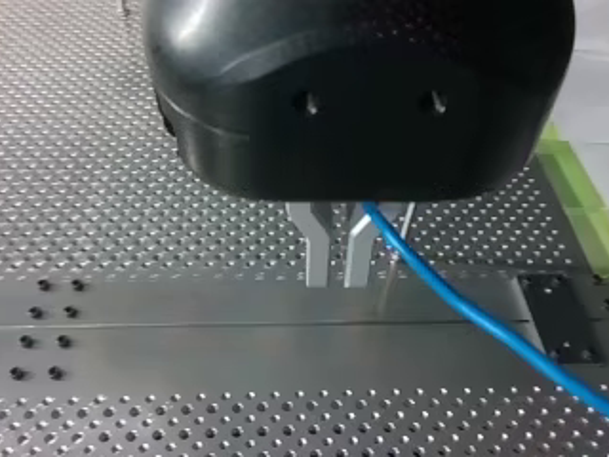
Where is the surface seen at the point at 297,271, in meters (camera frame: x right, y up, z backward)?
(-0.006, -0.042, -0.559)

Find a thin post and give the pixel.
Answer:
[408, 223]

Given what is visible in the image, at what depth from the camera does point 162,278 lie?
54.2 cm

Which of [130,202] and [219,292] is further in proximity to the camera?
[130,202]

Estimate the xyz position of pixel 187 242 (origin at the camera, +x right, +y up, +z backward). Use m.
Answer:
(-0.117, -0.014, -0.575)

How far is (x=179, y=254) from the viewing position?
1.850 ft

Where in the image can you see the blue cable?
[493, 328]

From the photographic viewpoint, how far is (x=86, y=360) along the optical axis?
477 mm

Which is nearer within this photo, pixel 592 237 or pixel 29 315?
pixel 29 315

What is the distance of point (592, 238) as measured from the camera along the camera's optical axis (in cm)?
61.5

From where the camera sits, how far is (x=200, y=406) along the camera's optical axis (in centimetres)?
45.6

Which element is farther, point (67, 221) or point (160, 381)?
point (67, 221)

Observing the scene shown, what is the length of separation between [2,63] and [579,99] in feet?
2.54

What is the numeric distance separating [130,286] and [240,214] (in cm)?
13.9

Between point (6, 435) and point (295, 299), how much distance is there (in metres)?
0.26

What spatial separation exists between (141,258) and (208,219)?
8.0cm

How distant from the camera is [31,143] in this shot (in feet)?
2.17

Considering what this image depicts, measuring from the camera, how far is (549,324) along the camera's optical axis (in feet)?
1.74

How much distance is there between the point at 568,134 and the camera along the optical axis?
738 mm
